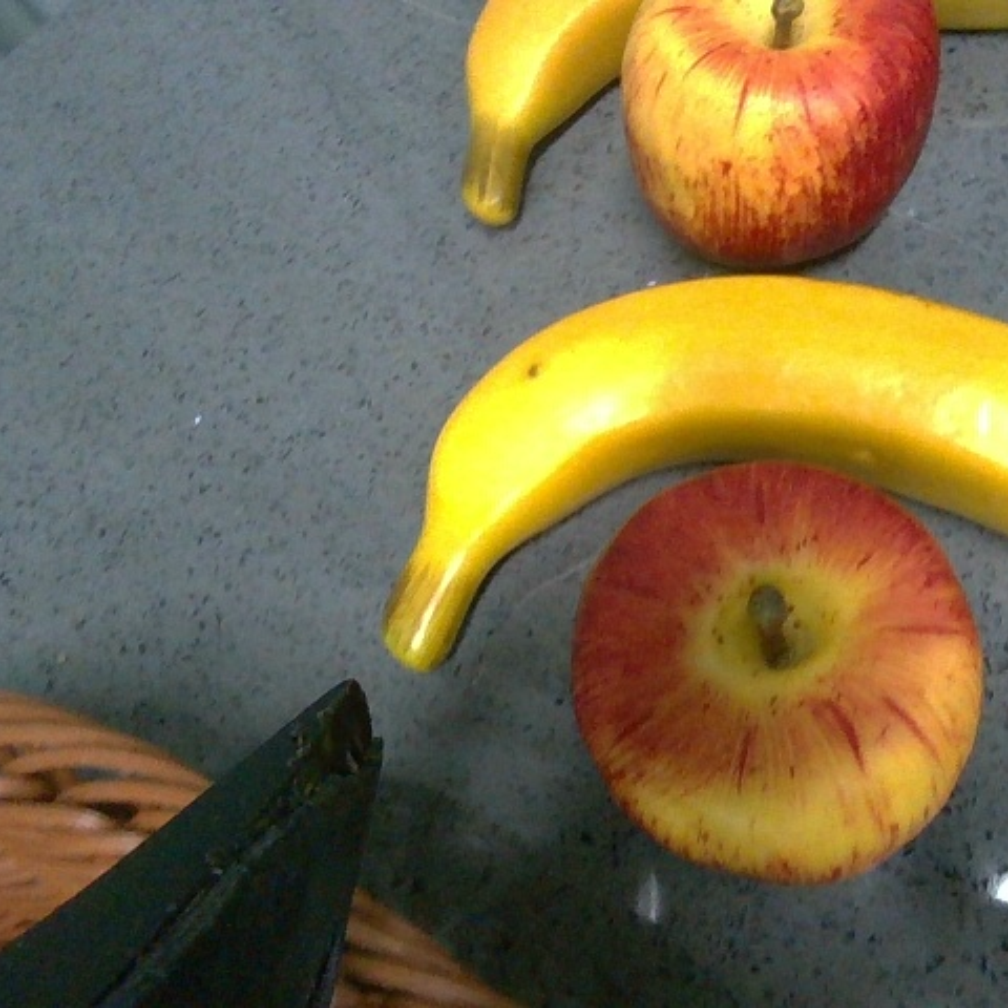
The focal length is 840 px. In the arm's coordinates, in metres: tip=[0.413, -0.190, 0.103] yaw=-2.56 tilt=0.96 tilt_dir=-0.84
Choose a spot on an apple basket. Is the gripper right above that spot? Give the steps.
Apple basket: at (64, 792)
Spot straight below the gripper: (720, 726)
Error right in the picture ≈ -0.102 m
Error up in the picture ≈ -0.010 m
Picture right, in the arm's axes = (cos(yaw), sin(yaw)) = (cos(-2.56), sin(-2.56)) = (-0.836, -0.549)
Picture up, in the arm's axes = (-sin(yaw), cos(yaw)) = (0.549, -0.836)
Move = error right · picture right + error up · picture up = -0.102 · (-0.836, -0.549) + (-0.010) · (0.549, -0.836) = (0.080, 0.064) m
Goal = tip + move = (0.413, -0.190) + (0.080, 0.064) = (0.493, -0.126) m
Distance to move = √(0.080² + 0.064²) = 0.102 m
Lined up (within 0.02 m)? 0.102 ≥ 0.02, so no
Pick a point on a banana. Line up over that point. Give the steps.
Banana: at (954, 408)
Spot straight below the gripper: (720, 726)
Error right in the picture ≈ 0.045 m
Error up in the picture ≈ 0.064 m
Picture right, in the arm's axes = (cos(yaw), sin(yaw)) = (cos(-2.56), sin(-2.56)) = (-0.836, -0.549)
Picture up, in the arm's axes = (-sin(yaw), cos(yaw)) = (0.549, -0.836)
Move = error right · picture right + error up · picture up = 0.045 · (-0.836, -0.549) + 0.064 · (0.549, -0.836) = (-0.002, -0.078) m
Goal = tip + move = (0.413, -0.190) + (-0.002, -0.078) = (0.411, -0.268) m
Distance to move = √((-0.002)² + (-0.078)²) = 0.078 m
Already lined up (within 0.02 m)? 0.078 ≥ 0.02, so no
